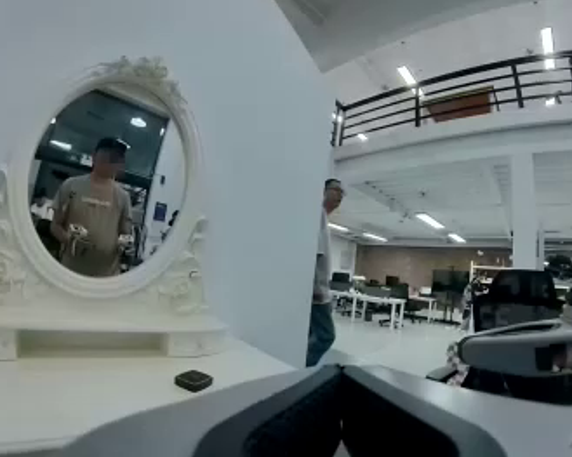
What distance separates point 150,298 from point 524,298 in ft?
5.773

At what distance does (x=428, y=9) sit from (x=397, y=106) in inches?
60.43

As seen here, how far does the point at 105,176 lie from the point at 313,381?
2.874 feet

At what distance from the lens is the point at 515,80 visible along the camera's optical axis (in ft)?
7.476

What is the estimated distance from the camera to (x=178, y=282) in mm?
827

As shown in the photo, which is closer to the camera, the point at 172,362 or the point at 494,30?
the point at 172,362

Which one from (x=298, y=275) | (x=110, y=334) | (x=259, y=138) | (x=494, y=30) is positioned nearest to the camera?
(x=110, y=334)

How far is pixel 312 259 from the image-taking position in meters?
1.313

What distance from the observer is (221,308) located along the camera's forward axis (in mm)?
955

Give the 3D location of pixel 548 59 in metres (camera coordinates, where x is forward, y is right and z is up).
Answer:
(1.951, 3.159, 2.247)

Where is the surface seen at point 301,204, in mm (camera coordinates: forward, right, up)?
(1271, 73, 119)

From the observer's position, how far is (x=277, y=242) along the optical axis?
116.0 centimetres

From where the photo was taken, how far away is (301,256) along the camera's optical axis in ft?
4.135

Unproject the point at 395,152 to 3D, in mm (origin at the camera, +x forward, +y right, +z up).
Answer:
(3359, 1491, 1091)

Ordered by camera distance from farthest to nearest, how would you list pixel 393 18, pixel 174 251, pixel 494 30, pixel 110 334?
1. pixel 393 18
2. pixel 494 30
3. pixel 174 251
4. pixel 110 334

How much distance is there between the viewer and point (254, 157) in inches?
42.26

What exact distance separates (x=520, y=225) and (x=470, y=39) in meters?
2.967

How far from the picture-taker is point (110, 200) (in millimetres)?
744

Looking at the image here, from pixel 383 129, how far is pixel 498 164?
1.741m

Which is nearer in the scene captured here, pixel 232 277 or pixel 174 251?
pixel 174 251

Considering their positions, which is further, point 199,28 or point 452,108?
point 452,108

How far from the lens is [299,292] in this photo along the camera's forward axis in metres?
1.242

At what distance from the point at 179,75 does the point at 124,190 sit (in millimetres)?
427
